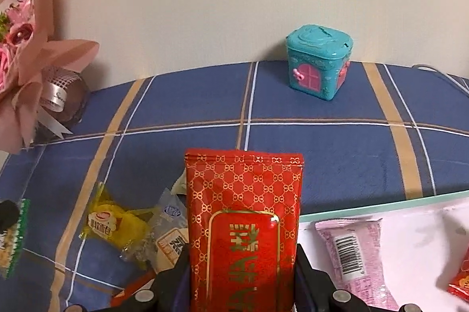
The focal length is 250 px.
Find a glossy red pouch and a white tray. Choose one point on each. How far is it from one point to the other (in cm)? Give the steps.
Glossy red pouch: pixel (243, 198), depth: about 10.7 cm
White tray: pixel (427, 234), depth: about 20.3 cm
Offset across the image: about 20.6 cm
Depth offset = 20.3 - 10.7 = 9.6 cm
Total distance = sqrt(offset across the image^2 + depth offset^2) = sqrt(20.6^2 + 9.6^2) = 22.7 cm
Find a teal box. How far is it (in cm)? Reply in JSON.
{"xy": [318, 50], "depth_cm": 25.9}
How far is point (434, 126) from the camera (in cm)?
26.6
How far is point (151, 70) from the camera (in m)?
0.42
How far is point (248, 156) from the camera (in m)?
0.11
